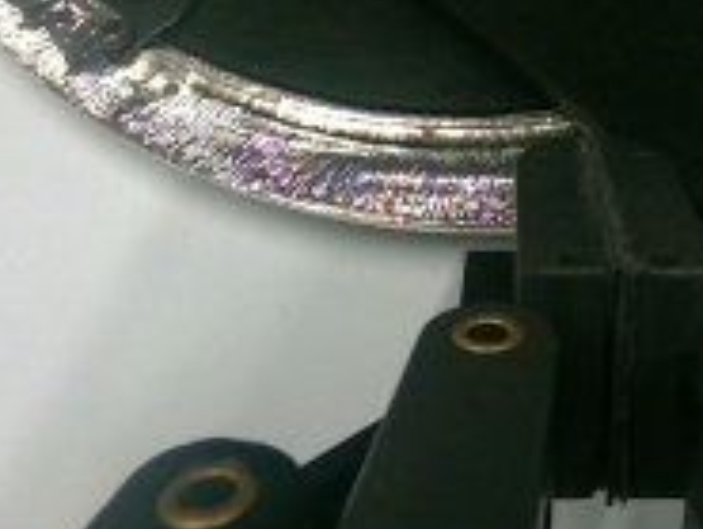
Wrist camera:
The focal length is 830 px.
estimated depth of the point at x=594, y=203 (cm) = 8.6
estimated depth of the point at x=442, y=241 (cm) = 10.4
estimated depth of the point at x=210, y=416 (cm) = 11.5
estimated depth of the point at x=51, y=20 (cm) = 12.7
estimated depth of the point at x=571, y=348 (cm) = 7.8
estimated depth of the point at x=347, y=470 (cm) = 6.7
